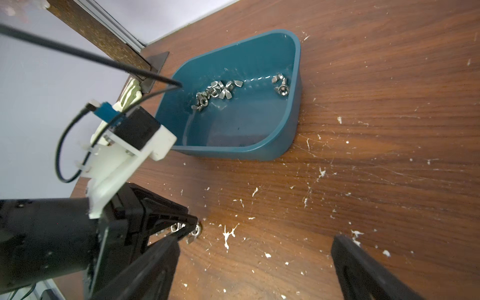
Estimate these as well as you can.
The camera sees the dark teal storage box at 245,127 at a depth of 27.5 cm.
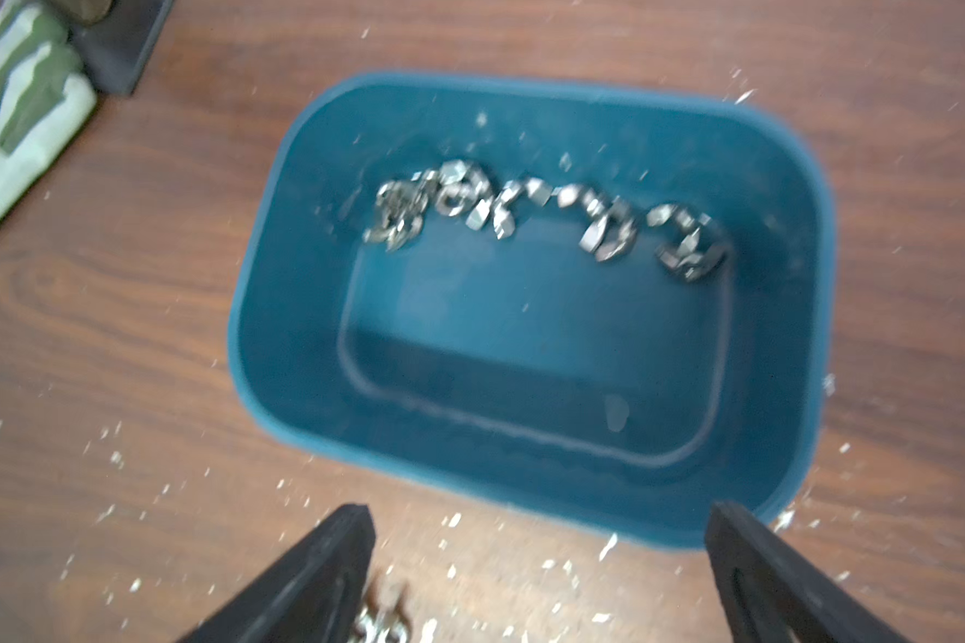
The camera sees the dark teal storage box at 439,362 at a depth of 22.2 cm.
